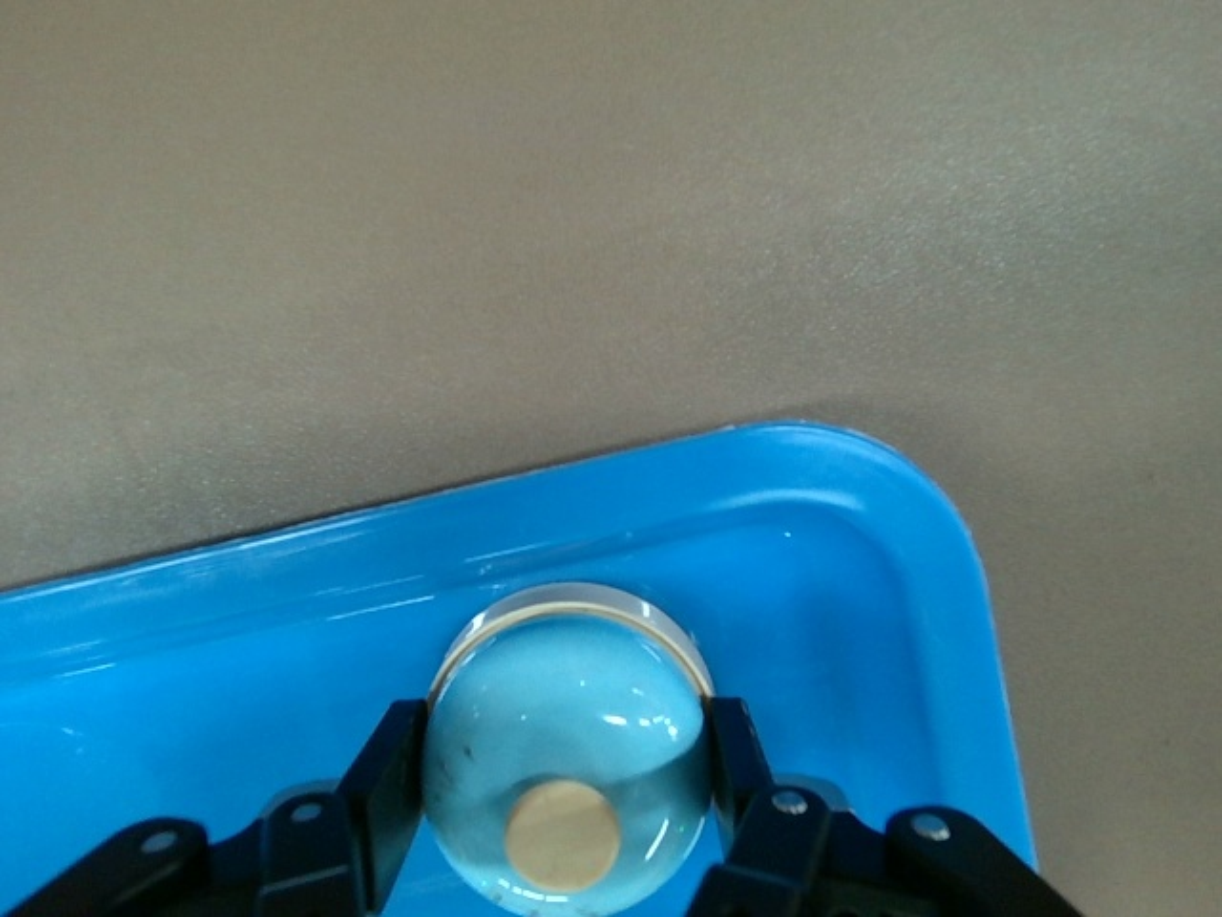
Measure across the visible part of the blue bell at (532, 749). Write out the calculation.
Actual size ≈ 5.3 cm
Edge pixels: (424, 749), (707, 749)
Size in the image = 707 − 424 = 283 px
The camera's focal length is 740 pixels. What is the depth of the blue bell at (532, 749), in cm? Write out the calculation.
Depth = focal length × actual size ÷ size in the image = 740 × 5.3 ÷ 283 = 13.9 cm
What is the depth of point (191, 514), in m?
0.171
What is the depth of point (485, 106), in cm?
15.8
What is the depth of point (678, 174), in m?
0.157
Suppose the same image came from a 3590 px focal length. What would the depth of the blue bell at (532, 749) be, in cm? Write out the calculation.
Depth = focal length × actual size ÷ size in the image = 3590 × 5.3 ÷ 283 = 67.2 cm
